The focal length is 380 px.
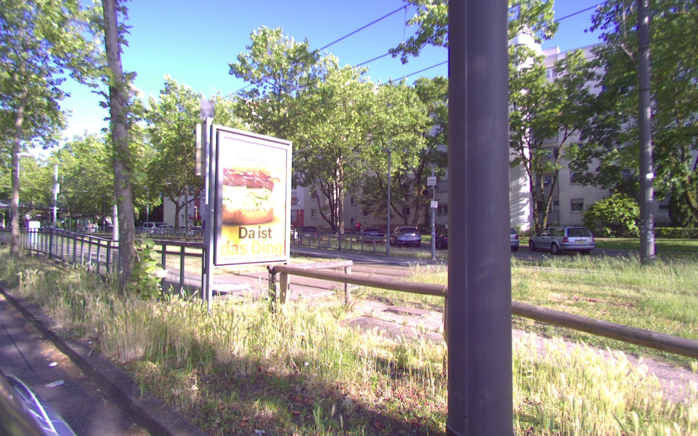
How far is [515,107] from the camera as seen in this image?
6.42ft

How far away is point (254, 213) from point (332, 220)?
126 feet

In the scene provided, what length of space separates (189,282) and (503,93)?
8.51m

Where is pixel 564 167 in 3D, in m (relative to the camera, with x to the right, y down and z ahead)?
(17.76, -4.06, 31.81)

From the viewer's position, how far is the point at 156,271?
542 centimetres

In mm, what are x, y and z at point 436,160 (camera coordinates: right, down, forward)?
(8900, -5736, 39196)

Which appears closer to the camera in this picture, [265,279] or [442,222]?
[265,279]

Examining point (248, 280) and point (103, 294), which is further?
point (248, 280)

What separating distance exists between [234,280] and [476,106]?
8.61 metres

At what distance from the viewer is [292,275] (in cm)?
1056

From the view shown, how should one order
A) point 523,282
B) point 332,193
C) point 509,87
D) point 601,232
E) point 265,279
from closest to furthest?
point 509,87 < point 523,282 < point 265,279 < point 601,232 < point 332,193

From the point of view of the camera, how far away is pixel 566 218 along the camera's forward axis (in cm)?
3885

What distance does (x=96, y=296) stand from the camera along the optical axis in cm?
703

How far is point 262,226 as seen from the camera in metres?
5.84

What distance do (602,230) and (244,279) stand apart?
126 feet

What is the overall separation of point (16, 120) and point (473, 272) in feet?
67.7

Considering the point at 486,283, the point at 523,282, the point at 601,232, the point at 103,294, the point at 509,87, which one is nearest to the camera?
the point at 509,87

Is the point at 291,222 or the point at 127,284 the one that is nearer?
the point at 291,222

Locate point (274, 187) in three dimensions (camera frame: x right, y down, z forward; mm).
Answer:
(-1190, -463, 5997)

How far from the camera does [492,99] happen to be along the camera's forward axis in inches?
76.2

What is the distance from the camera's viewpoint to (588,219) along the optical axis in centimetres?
3379

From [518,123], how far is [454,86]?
394mm

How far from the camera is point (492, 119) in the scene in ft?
6.36
